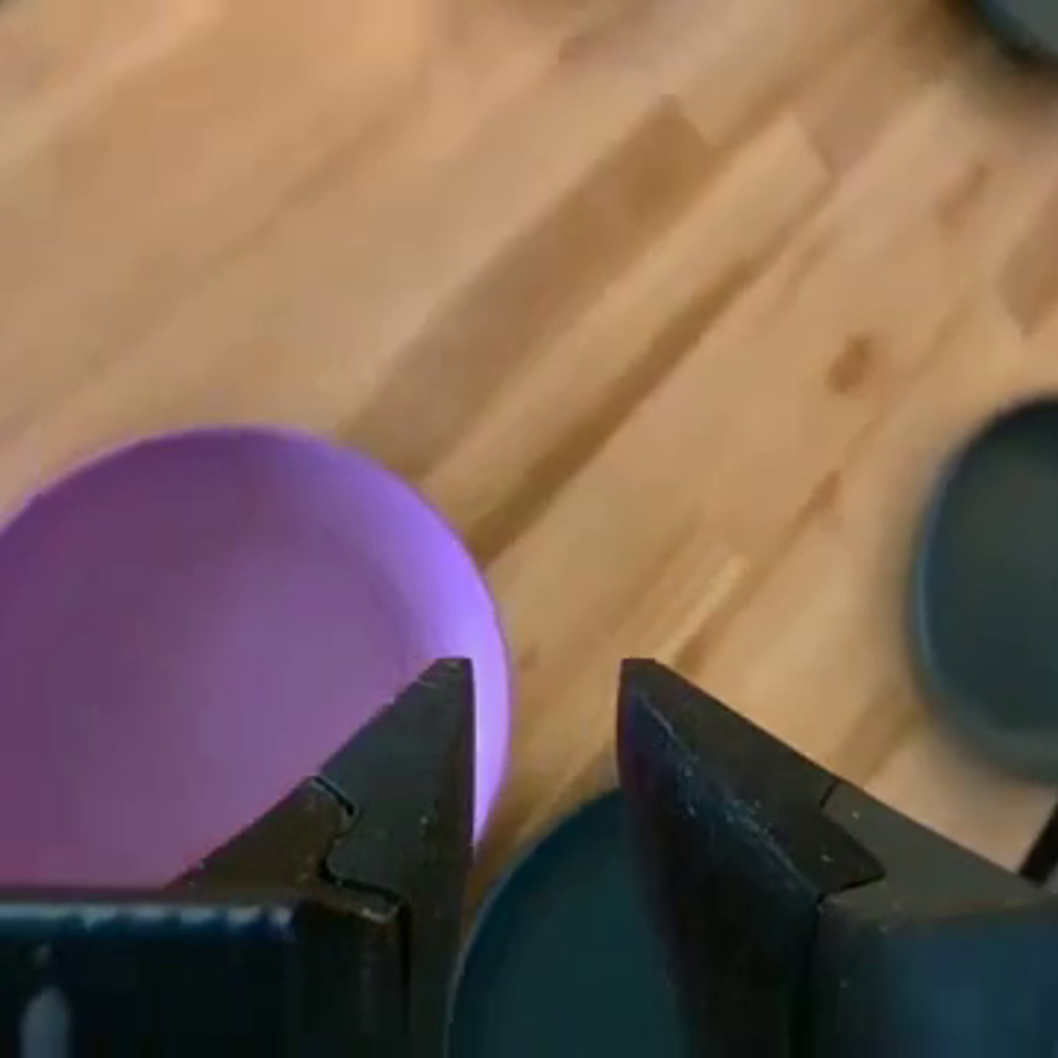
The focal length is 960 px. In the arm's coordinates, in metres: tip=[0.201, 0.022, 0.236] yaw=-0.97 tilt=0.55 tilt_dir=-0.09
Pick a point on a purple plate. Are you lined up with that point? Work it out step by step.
Purple plate: at (207, 603)
Spot straight below the gripper: (248, 633)
Gap right in the image ≈ -0.015 m
Gap up in the image ≈ 0.010 m
Image right, in the arm's axes = (cos(yaw), sin(yaw)) = (cos(-0.97), sin(-0.97)) = (0.565, -0.825)
Image up, in the arm's axes = (-sin(yaw), cos(yaw)) = (0.825, 0.565)
Move = gap right * image right + gap up * image up = -0.015 * (0.565, -0.825) + 0.010 * (0.825, 0.565) = (0.000, 0.018) m
Target = tip + move = (0.201, 0.022) + (0.000, 0.018) = (0.201, 0.040) m
Distance to move = sqrt(0.000^2 + 0.018^2) = 0.018 m
Lined up (within 0.02 m)? 0.018 < 0.02, so yes
